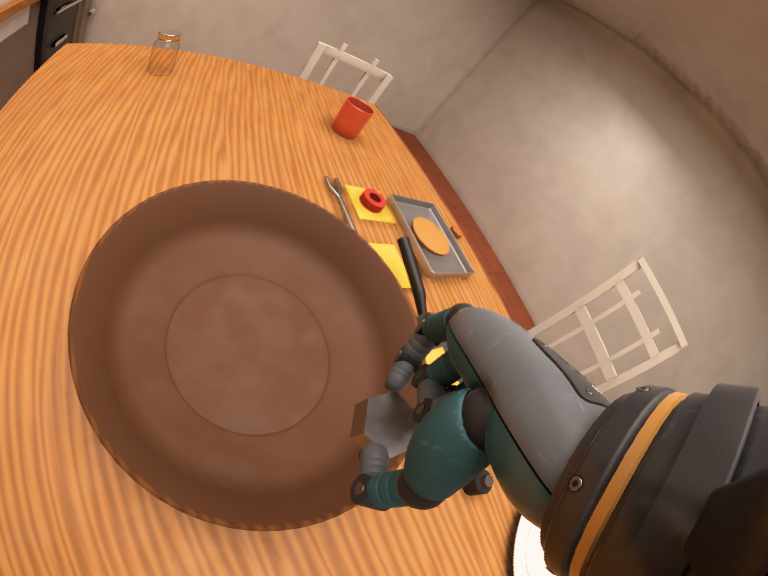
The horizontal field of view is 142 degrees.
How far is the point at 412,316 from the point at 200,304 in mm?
262

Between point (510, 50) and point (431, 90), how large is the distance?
118.9cm

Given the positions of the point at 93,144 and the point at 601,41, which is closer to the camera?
the point at 93,144

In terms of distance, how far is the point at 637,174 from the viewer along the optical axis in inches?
80.80

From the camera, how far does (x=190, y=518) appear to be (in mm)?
195

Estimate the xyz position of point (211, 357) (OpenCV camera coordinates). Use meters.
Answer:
(-0.188, 0.076, 0.296)

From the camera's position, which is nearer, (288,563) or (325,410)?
(288,563)

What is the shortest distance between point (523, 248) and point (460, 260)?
2.677 m

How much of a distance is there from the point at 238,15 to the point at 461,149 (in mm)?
2958

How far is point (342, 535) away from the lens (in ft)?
0.875

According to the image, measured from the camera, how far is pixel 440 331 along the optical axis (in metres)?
0.153

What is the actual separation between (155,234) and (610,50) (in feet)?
12.952

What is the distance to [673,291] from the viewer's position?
74.19 inches

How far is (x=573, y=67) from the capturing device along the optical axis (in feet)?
7.556

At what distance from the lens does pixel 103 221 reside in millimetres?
284

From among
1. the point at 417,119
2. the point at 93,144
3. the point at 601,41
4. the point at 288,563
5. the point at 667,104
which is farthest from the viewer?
the point at 417,119

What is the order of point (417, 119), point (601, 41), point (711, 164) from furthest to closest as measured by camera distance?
1. point (417, 119)
2. point (601, 41)
3. point (711, 164)

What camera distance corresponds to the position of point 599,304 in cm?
245.1

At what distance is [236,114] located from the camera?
1.839 ft

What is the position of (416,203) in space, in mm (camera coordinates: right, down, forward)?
(81, -212, 753)

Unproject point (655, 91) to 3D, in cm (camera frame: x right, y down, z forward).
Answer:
(260.7, -188.7, 171.1)

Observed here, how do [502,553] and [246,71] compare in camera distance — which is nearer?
[502,553]

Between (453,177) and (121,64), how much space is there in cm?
368.6
